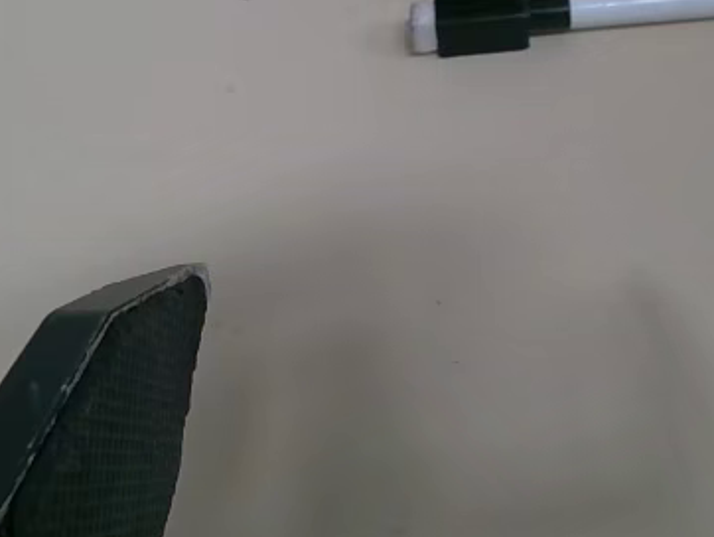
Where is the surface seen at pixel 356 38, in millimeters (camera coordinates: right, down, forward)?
(0, -60, 200)

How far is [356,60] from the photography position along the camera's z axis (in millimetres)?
196

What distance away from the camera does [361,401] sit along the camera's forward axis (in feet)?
0.446

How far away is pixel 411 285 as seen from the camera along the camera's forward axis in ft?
0.489

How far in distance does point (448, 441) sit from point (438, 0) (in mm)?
112

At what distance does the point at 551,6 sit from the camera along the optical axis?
184 millimetres

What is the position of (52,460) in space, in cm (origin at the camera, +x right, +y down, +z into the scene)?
(-2.4, 1.5, 6.4)

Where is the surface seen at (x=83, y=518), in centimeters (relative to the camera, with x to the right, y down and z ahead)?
(-2.3, 2.1, 6.8)

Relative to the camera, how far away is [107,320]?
0.077 meters

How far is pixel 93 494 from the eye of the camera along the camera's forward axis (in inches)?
2.75

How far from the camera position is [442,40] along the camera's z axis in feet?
0.616

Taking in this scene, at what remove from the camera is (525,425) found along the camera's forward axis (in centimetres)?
12.6

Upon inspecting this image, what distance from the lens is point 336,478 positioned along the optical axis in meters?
0.127

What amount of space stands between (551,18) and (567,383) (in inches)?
3.89
